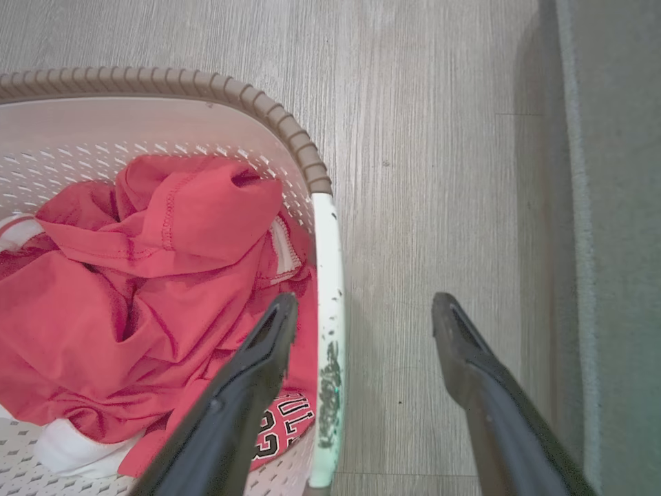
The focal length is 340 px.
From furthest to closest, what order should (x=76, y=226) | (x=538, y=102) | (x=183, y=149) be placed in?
(x=538, y=102), (x=76, y=226), (x=183, y=149)

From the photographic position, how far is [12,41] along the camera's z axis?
38.0cm

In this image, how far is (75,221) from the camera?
0.840 ft

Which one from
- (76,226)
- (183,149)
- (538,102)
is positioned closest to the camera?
(183,149)

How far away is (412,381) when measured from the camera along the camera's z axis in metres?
0.279

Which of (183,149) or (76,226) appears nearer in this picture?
(183,149)

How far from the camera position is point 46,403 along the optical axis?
24.1 cm

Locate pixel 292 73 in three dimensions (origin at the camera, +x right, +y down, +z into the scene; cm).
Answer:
(-3.6, -16.9, 33.2)

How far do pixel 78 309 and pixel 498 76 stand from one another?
0.390m

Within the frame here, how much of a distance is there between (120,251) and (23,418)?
0.134 m

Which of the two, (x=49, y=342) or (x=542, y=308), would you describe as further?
(x=542, y=308)

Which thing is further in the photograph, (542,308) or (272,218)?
(542,308)

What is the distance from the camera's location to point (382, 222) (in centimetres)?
30.1

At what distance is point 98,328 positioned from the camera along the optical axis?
229 millimetres

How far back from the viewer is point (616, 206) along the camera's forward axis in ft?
0.404

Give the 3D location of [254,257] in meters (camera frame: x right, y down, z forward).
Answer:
(-0.051, 0.007, 0.234)

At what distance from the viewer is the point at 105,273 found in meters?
0.249

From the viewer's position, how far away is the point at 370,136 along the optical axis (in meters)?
0.314

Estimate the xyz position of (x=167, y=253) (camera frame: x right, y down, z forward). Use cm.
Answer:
(-9.9, 0.4, 21.8)

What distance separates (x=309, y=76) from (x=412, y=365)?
0.283m

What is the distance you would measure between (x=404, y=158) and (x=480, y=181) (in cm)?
7.1

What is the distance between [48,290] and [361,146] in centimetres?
26.2

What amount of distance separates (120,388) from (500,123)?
0.366m
